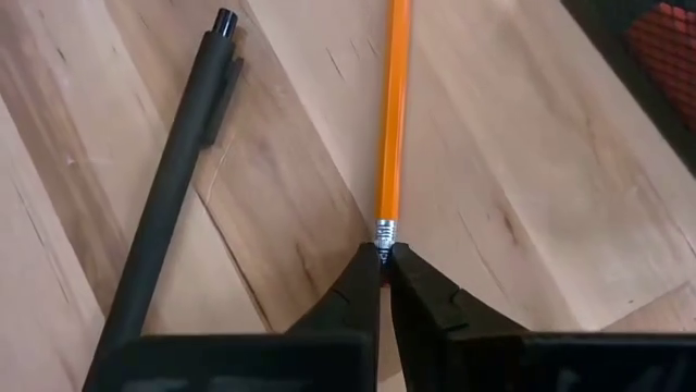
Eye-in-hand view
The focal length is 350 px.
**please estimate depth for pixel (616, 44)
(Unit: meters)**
Somewhere near 0.102 meters.

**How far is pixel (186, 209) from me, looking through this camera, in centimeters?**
Estimated at 9.8 centimeters.

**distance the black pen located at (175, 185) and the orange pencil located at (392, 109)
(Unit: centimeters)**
Close to 6.1 centimeters.

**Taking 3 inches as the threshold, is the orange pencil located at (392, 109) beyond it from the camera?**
Yes

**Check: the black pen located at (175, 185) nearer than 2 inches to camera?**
No

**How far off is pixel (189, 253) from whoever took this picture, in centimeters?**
About 9.8 centimeters.

